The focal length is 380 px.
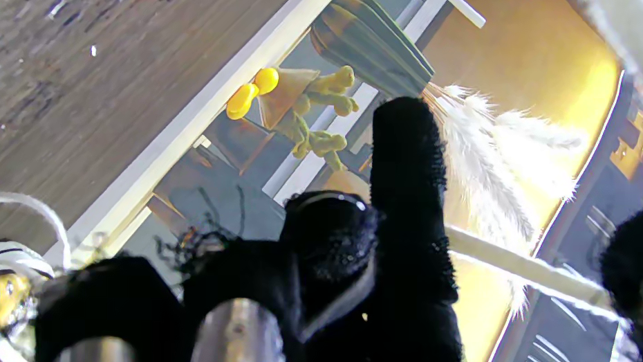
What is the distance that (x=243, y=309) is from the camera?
7.1 cm

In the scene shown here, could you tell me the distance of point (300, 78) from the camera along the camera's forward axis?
52.5 cm

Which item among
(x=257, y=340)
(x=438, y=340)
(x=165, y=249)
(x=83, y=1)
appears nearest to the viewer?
(x=257, y=340)

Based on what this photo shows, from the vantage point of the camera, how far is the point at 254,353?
0.220 ft

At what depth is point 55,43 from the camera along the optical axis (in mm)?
150

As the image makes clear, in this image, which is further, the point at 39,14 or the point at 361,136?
the point at 361,136

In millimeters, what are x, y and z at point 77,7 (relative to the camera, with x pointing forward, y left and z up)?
(145, 99, 70)

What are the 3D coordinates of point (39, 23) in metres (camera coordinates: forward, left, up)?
(0.133, 0.106, 0.059)

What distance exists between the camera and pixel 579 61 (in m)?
0.761

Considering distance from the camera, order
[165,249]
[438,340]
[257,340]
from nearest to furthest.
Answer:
[257,340] < [438,340] < [165,249]

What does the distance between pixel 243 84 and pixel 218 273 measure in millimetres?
443

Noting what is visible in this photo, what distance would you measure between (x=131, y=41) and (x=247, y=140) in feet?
0.909

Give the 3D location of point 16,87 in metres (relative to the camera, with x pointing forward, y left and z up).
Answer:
(0.148, 0.129, 0.040)

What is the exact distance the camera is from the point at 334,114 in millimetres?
536

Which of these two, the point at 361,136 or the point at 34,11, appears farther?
the point at 361,136

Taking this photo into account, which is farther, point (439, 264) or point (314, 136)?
point (314, 136)

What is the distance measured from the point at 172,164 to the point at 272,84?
17.1 centimetres

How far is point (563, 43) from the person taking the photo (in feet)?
2.467

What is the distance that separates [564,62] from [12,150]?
2.781 feet

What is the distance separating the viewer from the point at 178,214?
0.437m

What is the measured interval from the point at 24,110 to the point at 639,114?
981 millimetres

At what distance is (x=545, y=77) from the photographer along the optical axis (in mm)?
723

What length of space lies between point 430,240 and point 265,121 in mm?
404
